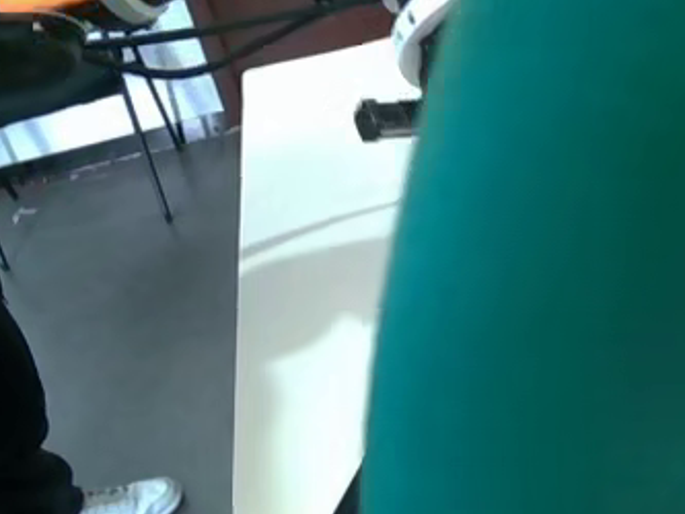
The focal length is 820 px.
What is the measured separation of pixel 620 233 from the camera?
0.170ft

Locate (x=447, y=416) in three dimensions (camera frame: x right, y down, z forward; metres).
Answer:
(0.008, 0.012, 0.059)

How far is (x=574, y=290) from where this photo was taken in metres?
0.05

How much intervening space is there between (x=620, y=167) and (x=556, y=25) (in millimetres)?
11

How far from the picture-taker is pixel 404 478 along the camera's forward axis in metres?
0.06

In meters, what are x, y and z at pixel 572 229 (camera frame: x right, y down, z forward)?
(0.016, -0.002, 0.053)

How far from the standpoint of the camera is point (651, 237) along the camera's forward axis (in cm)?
5.1

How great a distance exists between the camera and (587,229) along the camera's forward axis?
0.05 meters

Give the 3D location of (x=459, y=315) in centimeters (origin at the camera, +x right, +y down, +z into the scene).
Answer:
(0.9, 0.4, 6.0)

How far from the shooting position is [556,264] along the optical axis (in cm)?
5.4

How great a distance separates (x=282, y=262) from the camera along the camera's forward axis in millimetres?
445

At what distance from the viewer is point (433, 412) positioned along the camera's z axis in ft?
0.20

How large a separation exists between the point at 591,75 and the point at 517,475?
0.03m

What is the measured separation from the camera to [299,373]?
1.209 ft

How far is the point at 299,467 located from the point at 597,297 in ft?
0.93

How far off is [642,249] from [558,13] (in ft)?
0.06
